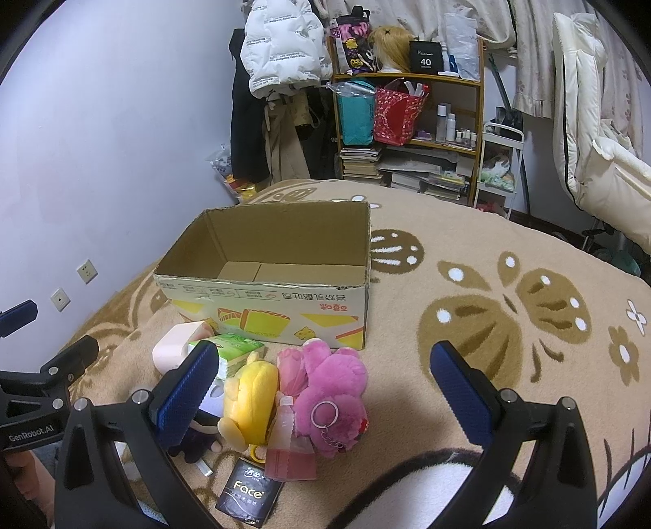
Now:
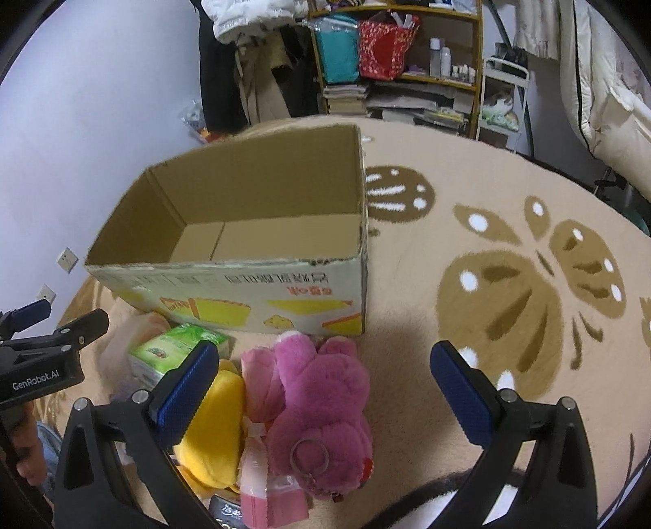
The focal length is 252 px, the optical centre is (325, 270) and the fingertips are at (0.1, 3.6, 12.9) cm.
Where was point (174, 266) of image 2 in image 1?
[247, 283]
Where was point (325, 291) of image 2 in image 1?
[342, 308]
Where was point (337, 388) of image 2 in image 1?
[346, 372]
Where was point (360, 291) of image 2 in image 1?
[364, 309]
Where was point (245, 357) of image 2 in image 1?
[282, 354]
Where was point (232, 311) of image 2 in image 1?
[275, 322]
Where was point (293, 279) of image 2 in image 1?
[325, 298]
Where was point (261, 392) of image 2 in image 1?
[291, 376]
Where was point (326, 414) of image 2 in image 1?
[338, 388]
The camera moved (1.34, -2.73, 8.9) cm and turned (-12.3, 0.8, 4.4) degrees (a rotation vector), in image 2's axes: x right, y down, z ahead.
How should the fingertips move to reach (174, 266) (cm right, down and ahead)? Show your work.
Match in image 1: (247, 283)
Lens distortion: too large to triangulate
Estimated depth ≈ 12.7 cm
Right of the camera ≈ -8.8 cm
Down from the camera ≈ -0.2 cm
Offset = (right, down, depth) - fingertips = (-8.8, -0.2, 12.7) - (0.1, 3.6, 12.9) = (-8.9, -3.8, -0.2) cm
Between the fingers? no
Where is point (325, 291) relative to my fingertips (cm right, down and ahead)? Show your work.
Match in image 1: (342, 308)
Lens distortion: small
Corrected for the turn = (342, 308) rotated by (12.3, -0.8, -4.4) degrees = (339, 252)
Shift in y = 252 - 291 = -39 px
Pixels from centre = 252 - 270 = -18 px
Depth = (focal length · move down - pixels from centre · move ahead) / shift = (252 · (-2.73) - (-18) · 8.9) / (-39) = (-687.96 - (-160.2)) / (-39) = -527.76 / (-39) = 13.5 cm
Right of the camera = (x - centre x) · depth / focal length = (325 - 325) · 13.5 / 252 = 0.0 cm
Down from the camera = (y - centre y) · depth / focal length = (291 - 270) · 13.5 / 252 = 1.1 cm
Offset = (right, down, depth) - fingertips = (0.0, 1.1, 13.5) - (0.1, 3.6, 12.9) = (-0.1, -2.5, 0.6) cm
Between the fingers? no
